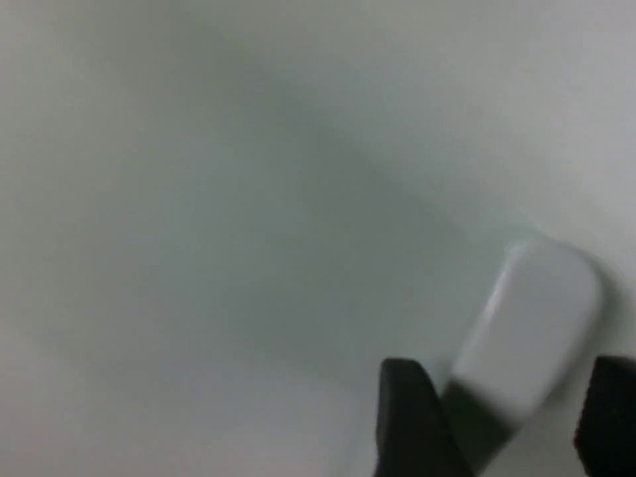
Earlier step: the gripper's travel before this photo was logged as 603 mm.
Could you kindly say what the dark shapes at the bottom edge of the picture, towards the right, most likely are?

The gripper's fingers

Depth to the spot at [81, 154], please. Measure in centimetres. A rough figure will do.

12 cm.

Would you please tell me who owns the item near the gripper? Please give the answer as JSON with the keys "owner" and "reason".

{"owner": null, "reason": "I can't tell who owns it, as a photo like this does not show ownership."}

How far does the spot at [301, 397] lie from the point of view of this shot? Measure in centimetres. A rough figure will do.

14 cm.

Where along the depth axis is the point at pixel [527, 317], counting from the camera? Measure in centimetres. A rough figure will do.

13 cm.

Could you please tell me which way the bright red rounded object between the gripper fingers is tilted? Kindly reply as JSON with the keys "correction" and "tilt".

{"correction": "The rounded object is not bright red; it looks whitish or pale grey.", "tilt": "Its top end leans toward the right of the picture."}

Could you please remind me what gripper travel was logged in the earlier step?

The logged gripper travel was 603 mm.

